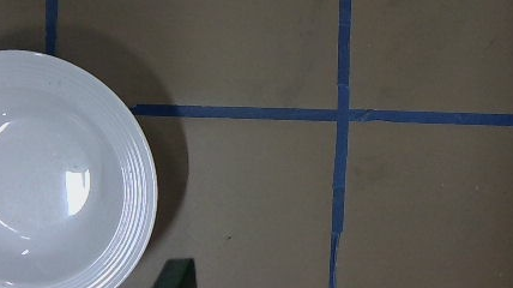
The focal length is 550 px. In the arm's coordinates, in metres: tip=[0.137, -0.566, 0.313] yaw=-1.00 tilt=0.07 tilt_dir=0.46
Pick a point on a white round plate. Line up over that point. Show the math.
White round plate: pixel (46, 175)
Going straight down, the gripper lands at: (334, 127)
Error right in the image ≈ -0.243 m
Error up in the image ≈ -0.034 m
Image right, in the arm's axes = (cos(yaw), sin(yaw)) = (cos(-1.00), sin(-1.00)) = (0.540, -0.841)
Image up, in the arm's axes = (-sin(yaw), cos(yaw)) = (0.841, 0.540)
Move = error right · image right + error up · image up = -0.243 · (0.540, -0.841) + (-0.034) · (0.841, 0.540) = (-0.160, 0.186) m
New position = tip + move = (0.137, -0.566) + (-0.160, 0.186) = (-0.023, -0.380) m
Distance to move = √((-0.160)² + 0.186²) = 0.245 m
Lined up before moving (within 0.02 m)? 0.245 ≥ 0.02, so no
